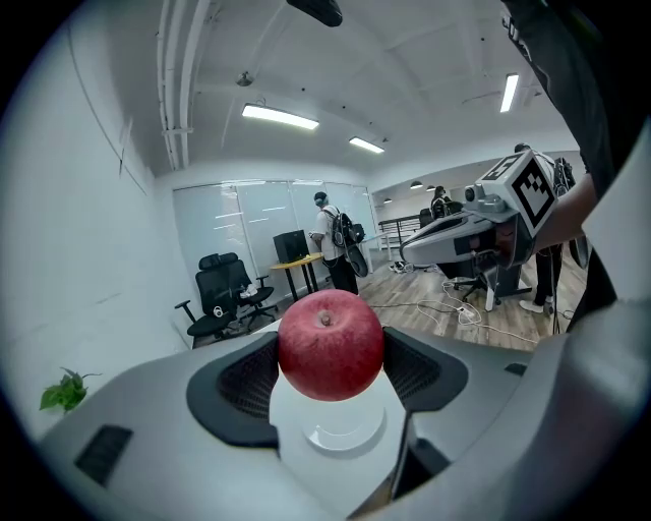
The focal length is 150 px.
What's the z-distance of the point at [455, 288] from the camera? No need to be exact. Roughly 1.7m.
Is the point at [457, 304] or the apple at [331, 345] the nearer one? The apple at [331, 345].
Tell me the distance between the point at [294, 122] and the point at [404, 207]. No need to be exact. Roughly 4.9m.
